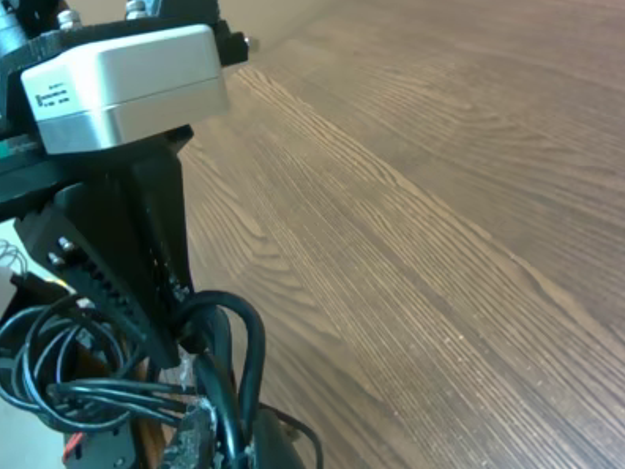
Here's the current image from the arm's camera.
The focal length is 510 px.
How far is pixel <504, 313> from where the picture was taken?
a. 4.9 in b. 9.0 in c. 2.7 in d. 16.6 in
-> d.
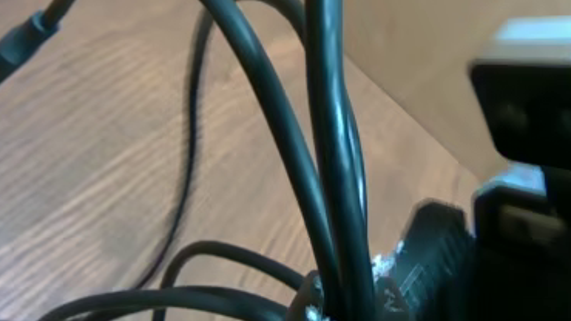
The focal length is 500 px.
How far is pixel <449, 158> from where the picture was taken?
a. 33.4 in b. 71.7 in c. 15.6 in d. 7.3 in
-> a.
